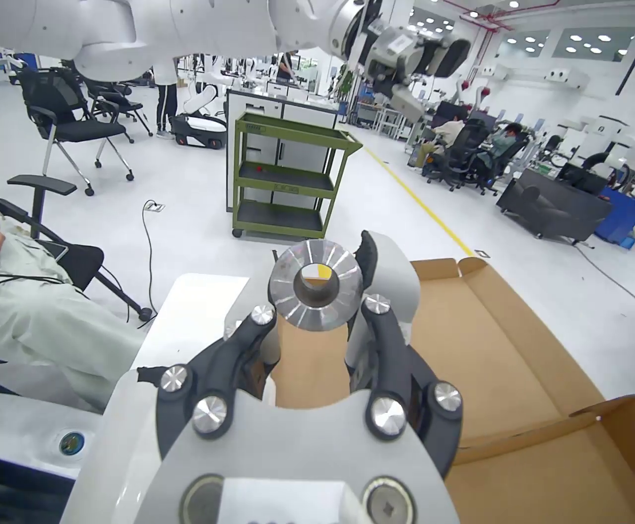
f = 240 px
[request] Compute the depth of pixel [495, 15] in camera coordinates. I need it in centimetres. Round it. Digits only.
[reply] 448
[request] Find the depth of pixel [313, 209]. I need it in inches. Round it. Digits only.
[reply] 74
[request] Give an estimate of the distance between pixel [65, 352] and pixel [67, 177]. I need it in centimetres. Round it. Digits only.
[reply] 226
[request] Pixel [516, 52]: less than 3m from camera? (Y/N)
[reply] N
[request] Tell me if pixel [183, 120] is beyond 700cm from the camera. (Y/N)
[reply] N
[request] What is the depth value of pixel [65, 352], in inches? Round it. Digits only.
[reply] 19
